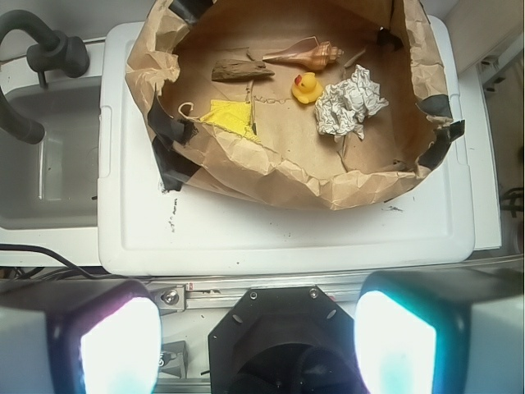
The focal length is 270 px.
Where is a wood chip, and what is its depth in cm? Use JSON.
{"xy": [239, 71], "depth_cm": 28.8}
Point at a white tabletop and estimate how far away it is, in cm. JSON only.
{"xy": [271, 230], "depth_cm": 28.9}
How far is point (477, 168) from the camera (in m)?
0.296
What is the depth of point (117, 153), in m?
0.296
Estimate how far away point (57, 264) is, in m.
0.303
